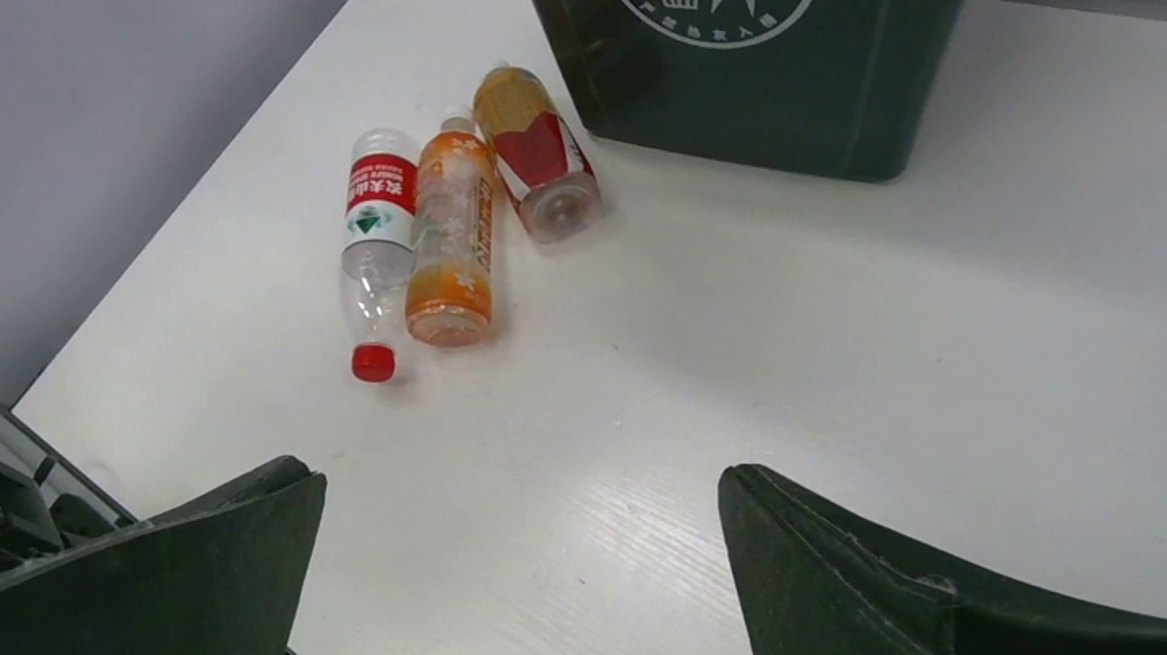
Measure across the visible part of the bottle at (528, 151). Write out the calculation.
Actual span ≈ 6.0 cm
Edges: (499, 167), (570, 131)
Span in the image = sqrt((570 - 499)^2 + (167 - 131)^2) = 80 px
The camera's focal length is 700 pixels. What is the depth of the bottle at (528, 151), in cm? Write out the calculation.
Depth = focal length * actual span / span in the image = 700 * 6.0 / 80 = 52.5 cm
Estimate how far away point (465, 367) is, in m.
0.545
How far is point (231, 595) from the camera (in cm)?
10.6
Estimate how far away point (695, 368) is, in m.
0.490
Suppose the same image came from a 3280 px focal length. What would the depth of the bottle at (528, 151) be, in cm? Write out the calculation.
Depth = focal length * actual span / span in the image = 3280 * 6.0 / 80 = 246.0 cm
